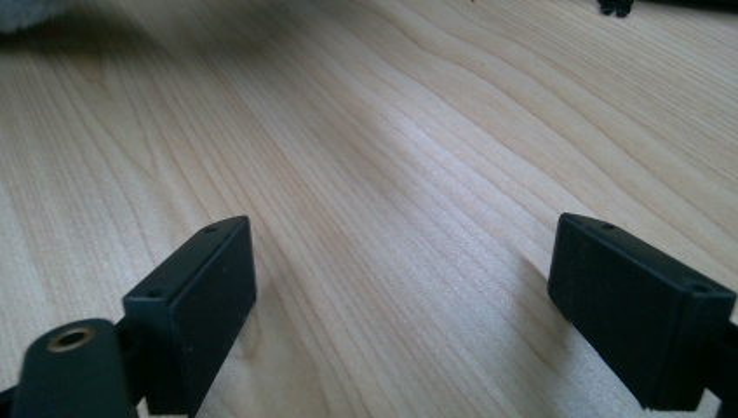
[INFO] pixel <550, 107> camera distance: 133mm
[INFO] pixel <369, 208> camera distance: 114mm
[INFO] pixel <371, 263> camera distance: 106mm
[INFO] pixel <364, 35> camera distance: 152mm
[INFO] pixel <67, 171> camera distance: 121mm
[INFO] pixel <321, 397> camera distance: 90mm
